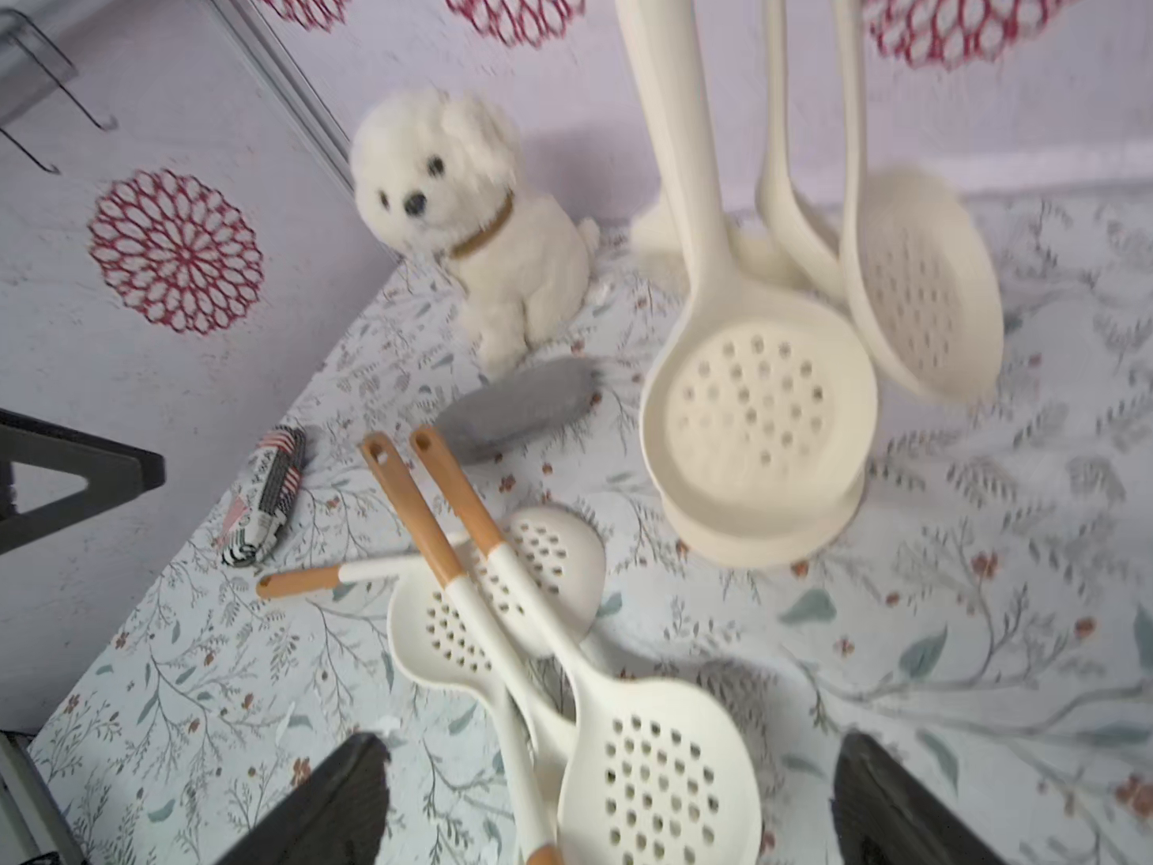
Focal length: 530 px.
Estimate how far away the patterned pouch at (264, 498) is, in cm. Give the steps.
True span ≈ 15.5 cm
Endpoints: (238, 566), (292, 426)
Span in pixels = sqrt((292 - 238)^2 + (566 - 426)^2) = 150 px
Depth = focal length * true span / span in pixels = 530 * 15.5 / 150 = 54.8 cm
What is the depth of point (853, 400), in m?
0.244
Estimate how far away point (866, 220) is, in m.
0.223
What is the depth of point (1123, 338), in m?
0.333
